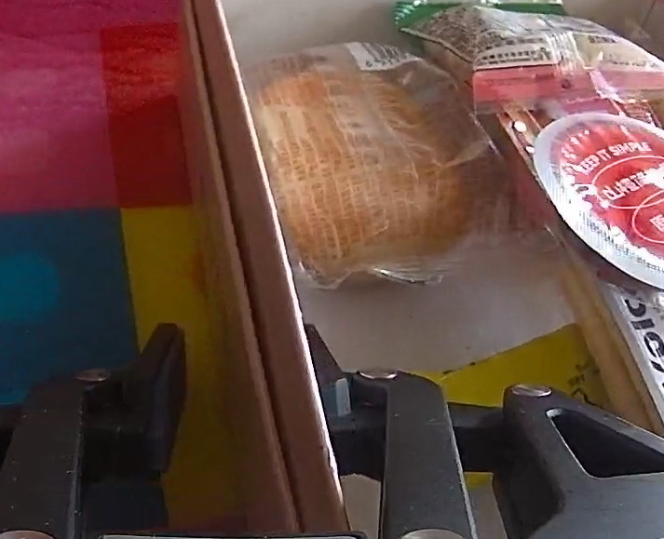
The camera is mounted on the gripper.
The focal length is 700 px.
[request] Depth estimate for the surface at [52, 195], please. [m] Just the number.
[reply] 0.187
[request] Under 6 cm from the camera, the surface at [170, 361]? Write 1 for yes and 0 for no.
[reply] 0
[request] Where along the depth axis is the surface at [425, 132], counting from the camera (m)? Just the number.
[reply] 0.182
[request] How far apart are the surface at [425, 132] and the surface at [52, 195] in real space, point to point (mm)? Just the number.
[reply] 106
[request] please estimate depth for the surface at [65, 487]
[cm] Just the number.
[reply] 7.0
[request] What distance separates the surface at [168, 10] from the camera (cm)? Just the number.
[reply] 25.1
